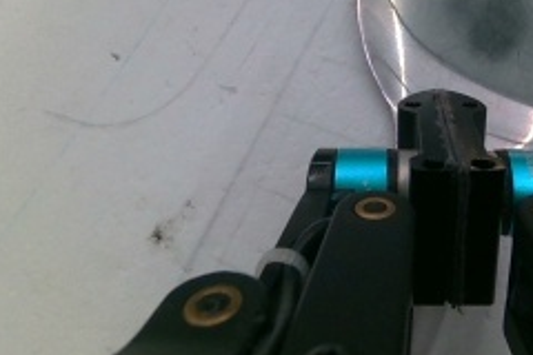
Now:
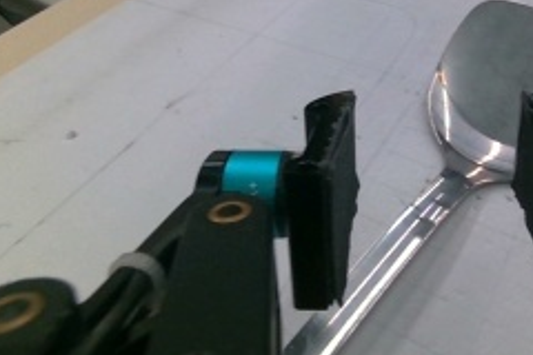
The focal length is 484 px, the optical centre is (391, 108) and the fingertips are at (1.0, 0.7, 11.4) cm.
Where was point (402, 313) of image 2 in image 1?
out of view
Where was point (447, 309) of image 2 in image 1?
out of view
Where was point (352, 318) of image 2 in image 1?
out of view
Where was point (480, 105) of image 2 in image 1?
[461, 4]
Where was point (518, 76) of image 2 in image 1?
out of view
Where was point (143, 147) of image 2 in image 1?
out of view
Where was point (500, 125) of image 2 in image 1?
[499, 45]
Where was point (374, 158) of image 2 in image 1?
[261, 130]
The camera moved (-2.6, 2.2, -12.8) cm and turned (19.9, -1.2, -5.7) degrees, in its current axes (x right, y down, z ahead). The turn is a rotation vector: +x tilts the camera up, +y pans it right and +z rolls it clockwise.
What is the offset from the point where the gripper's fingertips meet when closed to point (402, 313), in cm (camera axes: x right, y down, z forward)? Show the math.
Match in image 1: out of view, so can't triangulate
Depth by eye: about 18.9 cm
Right of the camera = (x - centre x) * depth / focal length = (402 - 391) * 18.9 / 484 = 0.4 cm
Down from the camera = (y - centre y) * depth / focal length = (313 - 108) * 18.9 / 484 = 8.0 cm
From the fingertips = (right, down, depth) - fingertips = (0.4, 8.0, 18.9) - (1.0, 0.7, 11.4) = (-0.6, 7.3, 7.5) cm
Would closing now pinch that exact spot? no
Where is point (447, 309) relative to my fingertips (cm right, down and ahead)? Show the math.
Match in image 1: out of view, so can't triangulate
Depth by eye: about 18.9 cm
Right of the camera = (x - centre x) * depth / focal length = (447 - 391) * 18.9 / 484 = 2.2 cm
Down from the camera = (y - centre y) * depth / focal length = (309 - 108) * 18.9 / 484 = 7.8 cm
From the fingertips = (right, down, depth) - fingertips = (2.2, 7.8, 18.9) - (1.0, 0.7, 11.4) = (1.2, 7.1, 7.5) cm
Would closing now pinch that exact spot? no
